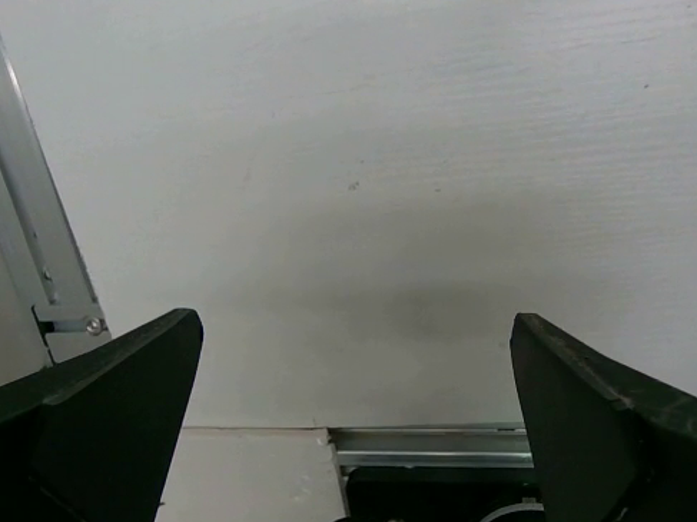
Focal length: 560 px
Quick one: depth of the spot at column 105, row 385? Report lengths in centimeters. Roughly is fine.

10 cm.

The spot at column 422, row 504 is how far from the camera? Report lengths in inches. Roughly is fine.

Looks like 12 in.

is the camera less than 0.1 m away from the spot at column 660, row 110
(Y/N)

N

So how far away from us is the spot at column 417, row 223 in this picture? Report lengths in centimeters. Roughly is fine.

Maybe 25 cm.

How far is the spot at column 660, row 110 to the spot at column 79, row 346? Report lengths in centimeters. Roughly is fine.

Best guess: 34 cm.

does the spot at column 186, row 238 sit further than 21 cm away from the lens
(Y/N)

Y

